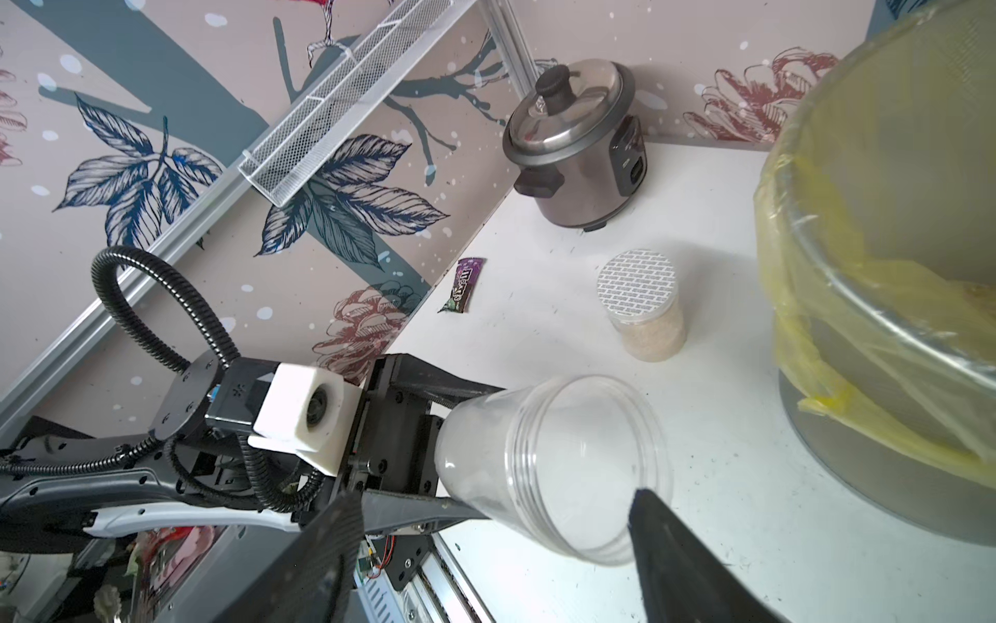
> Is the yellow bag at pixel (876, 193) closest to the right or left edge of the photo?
Right
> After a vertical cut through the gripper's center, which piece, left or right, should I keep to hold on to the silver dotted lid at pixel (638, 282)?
Right
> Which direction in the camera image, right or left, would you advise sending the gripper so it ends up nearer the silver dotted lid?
Right
